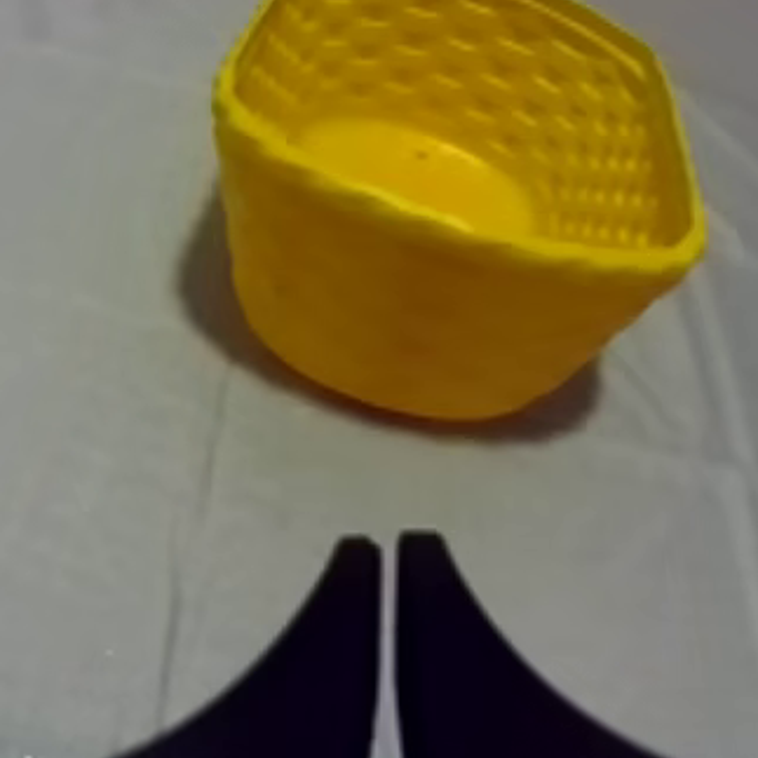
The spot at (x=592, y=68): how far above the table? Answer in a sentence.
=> Measured up from the table, the spot at (x=592, y=68) is at 79 millimeters.
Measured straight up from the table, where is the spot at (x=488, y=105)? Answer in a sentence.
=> The spot at (x=488, y=105) is 35 millimeters above the table.
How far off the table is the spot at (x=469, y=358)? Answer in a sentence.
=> The spot at (x=469, y=358) is 46 millimeters above the table.
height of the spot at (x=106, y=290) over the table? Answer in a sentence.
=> The spot at (x=106, y=290) is 0 millimeters above the table.
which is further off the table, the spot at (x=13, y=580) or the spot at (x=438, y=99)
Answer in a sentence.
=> Of the spot at (x=13, y=580) and the spot at (x=438, y=99), the spot at (x=438, y=99) is higher.
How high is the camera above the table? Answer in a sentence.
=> The camera is 259 millimeters above the table.
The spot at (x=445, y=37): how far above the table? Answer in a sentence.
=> Measured up from the table, the spot at (x=445, y=37) is at 62 millimeters.
